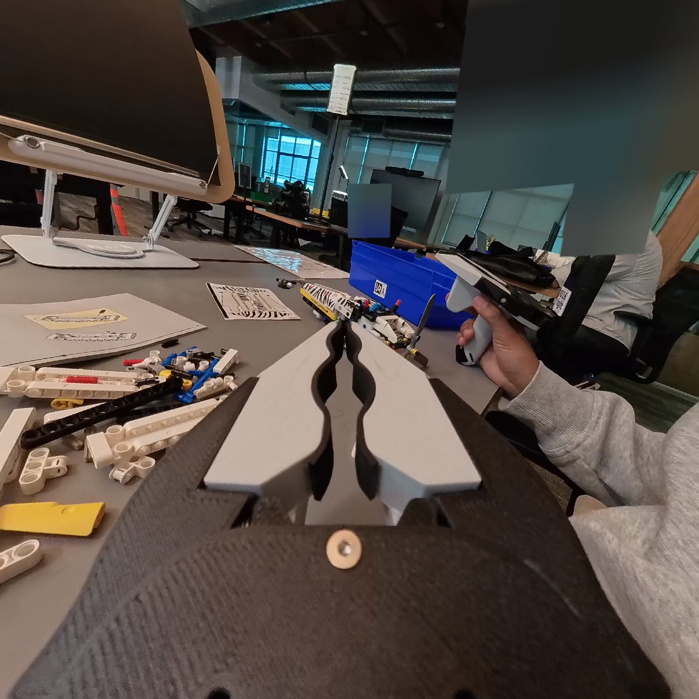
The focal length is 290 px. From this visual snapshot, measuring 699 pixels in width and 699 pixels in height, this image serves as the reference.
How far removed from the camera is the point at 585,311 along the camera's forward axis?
0.336m

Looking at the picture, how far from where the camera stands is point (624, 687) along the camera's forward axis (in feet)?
0.122

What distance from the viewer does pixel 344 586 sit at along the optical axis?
0.151 ft

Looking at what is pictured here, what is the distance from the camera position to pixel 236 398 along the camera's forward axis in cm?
8.7

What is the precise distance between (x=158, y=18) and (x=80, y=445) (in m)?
0.622

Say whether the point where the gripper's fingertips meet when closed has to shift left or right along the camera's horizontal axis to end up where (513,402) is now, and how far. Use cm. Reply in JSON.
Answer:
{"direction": "right", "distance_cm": 19.9}

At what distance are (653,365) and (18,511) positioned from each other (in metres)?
2.477

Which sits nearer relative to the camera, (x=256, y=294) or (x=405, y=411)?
(x=405, y=411)

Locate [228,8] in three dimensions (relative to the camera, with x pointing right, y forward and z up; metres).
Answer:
(-1.407, 3.409, 3.959)

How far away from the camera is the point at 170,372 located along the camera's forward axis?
9.35 inches

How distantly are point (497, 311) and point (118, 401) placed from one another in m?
0.376

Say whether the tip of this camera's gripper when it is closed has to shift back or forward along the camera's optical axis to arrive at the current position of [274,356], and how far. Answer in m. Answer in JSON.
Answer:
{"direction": "forward", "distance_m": 0.164}

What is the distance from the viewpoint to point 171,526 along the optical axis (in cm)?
5.7

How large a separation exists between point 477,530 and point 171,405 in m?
0.209

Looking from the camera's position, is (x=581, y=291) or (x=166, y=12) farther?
(x=166, y=12)

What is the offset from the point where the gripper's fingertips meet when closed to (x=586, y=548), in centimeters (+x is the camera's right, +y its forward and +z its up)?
(14.4, 2.6, -13.6)

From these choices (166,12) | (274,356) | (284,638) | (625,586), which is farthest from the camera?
(166,12)

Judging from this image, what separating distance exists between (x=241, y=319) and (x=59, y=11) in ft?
1.347

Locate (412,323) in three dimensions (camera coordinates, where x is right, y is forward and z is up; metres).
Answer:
(0.119, 0.554, 0.049)

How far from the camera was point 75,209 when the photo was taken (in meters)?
3.972

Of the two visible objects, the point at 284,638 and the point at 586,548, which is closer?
the point at 284,638

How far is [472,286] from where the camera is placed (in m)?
0.367

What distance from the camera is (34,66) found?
0.323 m

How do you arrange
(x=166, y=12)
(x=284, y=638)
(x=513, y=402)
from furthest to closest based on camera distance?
(x=166, y=12) → (x=513, y=402) → (x=284, y=638)

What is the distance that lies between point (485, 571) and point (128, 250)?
63.0 cm

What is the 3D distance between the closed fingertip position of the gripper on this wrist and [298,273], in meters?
0.578

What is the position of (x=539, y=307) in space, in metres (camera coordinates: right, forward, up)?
(0.227, 0.350, 0.050)
